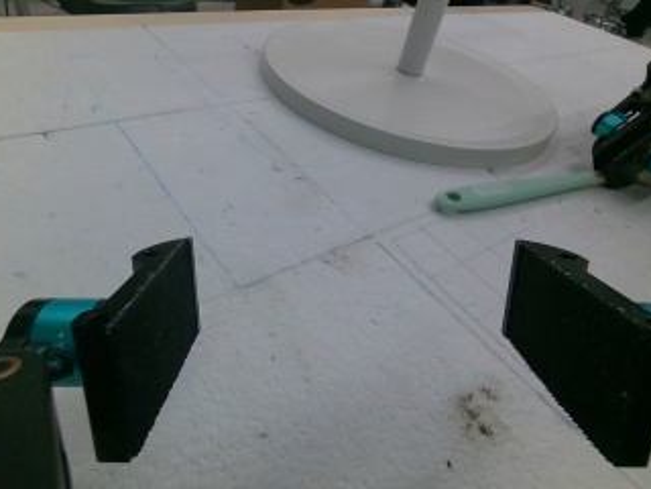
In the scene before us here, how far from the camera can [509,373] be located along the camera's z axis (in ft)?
0.50

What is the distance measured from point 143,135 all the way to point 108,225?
2.71 inches

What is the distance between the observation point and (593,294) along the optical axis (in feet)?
0.25

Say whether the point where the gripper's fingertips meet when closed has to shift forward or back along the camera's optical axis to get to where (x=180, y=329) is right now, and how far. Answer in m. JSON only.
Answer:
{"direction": "back", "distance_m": 0.024}

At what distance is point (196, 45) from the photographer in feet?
1.03

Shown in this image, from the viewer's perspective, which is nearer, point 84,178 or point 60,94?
point 84,178

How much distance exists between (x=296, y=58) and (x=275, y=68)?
0.03 meters

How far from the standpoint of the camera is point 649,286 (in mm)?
203

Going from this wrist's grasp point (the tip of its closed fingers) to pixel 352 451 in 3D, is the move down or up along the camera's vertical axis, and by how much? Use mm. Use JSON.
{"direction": "down", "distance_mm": 50}

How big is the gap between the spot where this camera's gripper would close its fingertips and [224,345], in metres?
0.05

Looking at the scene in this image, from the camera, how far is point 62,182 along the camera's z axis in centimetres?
18.1

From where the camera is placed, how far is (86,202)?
17.5cm

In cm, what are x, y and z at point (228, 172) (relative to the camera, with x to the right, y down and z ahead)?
(-4.6, -3.4, 20.8)

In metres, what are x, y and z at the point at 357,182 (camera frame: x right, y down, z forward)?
(0.015, -0.031, 0.222)

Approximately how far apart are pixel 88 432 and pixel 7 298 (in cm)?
7.1

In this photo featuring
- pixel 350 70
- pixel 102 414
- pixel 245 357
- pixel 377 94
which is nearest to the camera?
pixel 102 414

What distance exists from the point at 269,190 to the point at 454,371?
11.1 cm

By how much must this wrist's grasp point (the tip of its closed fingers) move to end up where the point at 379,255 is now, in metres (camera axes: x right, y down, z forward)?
(0.017, -0.003, 0.071)

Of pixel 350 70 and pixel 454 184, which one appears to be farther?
pixel 350 70

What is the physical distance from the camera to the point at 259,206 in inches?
7.62

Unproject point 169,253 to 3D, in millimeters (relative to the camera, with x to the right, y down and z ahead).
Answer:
(-31, 2, 88)

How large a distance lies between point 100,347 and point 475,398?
11.8 centimetres

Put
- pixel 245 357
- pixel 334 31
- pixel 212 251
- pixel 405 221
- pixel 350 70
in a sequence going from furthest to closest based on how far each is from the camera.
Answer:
pixel 334 31
pixel 350 70
pixel 405 221
pixel 212 251
pixel 245 357

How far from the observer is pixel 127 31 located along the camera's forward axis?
0.31 m

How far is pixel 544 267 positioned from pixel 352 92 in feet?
0.69

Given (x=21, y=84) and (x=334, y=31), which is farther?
(x=334, y=31)

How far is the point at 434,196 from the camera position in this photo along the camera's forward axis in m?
0.23
